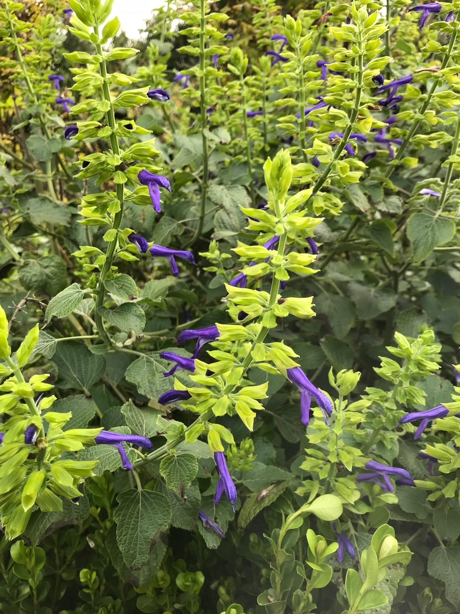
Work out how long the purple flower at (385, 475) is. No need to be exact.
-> 0.04 m
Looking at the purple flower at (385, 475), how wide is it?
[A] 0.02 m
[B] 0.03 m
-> A
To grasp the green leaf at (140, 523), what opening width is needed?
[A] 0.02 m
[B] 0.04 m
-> B
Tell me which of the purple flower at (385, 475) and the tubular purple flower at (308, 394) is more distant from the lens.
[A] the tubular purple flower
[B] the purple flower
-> B
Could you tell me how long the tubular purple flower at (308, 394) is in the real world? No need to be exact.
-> 0.04 m
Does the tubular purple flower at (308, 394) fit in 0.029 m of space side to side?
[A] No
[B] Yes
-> B
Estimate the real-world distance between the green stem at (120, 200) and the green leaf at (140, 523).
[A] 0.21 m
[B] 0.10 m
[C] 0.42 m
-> A
